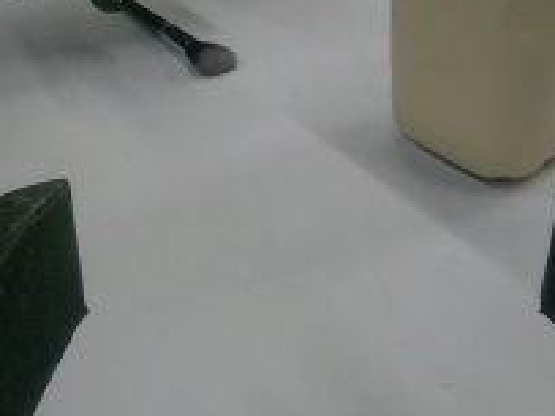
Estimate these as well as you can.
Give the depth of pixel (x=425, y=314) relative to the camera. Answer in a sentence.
Pixel (x=425, y=314) is at a depth of 22.0 cm.
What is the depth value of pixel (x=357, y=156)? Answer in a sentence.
Along the camera's viewing axis, pixel (x=357, y=156) is 29.9 cm out.
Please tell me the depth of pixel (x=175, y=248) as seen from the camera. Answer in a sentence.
The estimated depth of pixel (x=175, y=248) from the camera is 26.4 cm.
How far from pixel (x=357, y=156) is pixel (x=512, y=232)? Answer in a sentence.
Pixel (x=357, y=156) lies at a distance from pixel (x=512, y=232) of about 8.6 cm.
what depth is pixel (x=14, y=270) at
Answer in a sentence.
Pixel (x=14, y=270) is at a depth of 7.8 cm.
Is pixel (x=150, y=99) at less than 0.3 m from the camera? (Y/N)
N
